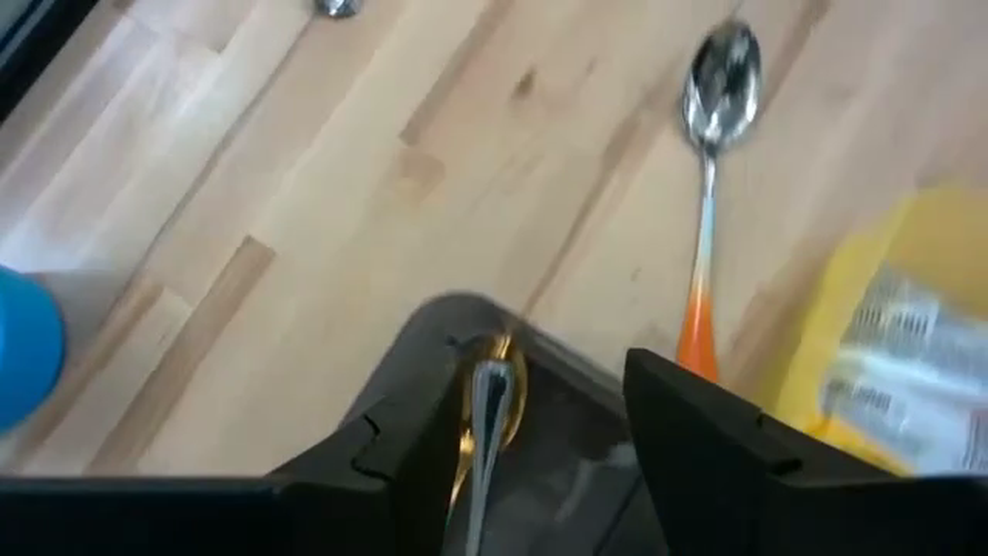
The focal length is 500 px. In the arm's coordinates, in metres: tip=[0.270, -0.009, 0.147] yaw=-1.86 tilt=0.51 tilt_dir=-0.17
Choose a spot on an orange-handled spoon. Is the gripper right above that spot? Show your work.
Orange-handled spoon: at (710, 170)
Where the gripper would land: (539, 365)
Gap right in the picture ≈ 0.097 m
Gap up in the picture ≈ 0.107 m
Picture right, in the arm's axes = (cos(yaw), sin(yaw)) = (cos(-1.86), sin(-1.86)) = (-0.285, -0.958)
Picture up, in the arm's axes = (-sin(yaw), cos(yaw)) = (0.958, -0.285)
Move = gap right × picture right + gap up × picture up = 0.097 × (-0.285, -0.958) + 0.107 × (0.958, -0.285) = (0.075, -0.123) m
Target = tip + move = (0.270, -0.009) + (0.075, -0.123) = (0.345, -0.132) m
Distance to move = √(0.075² + (-0.123)²) = 0.144 m
Lined up (within 0.02 m)? 0.144 ≥ 0.02, so no
